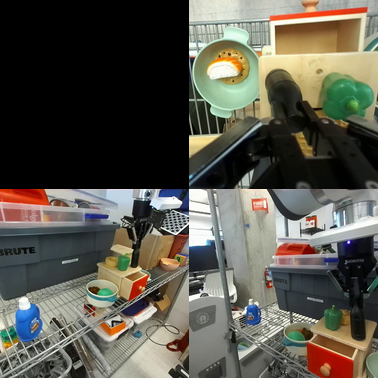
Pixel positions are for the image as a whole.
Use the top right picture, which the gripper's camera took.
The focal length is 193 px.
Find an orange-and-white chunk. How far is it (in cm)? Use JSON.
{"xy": [225, 69], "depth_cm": 31.4}
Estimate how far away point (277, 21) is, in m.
0.24
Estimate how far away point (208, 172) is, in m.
0.08
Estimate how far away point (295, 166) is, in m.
0.08
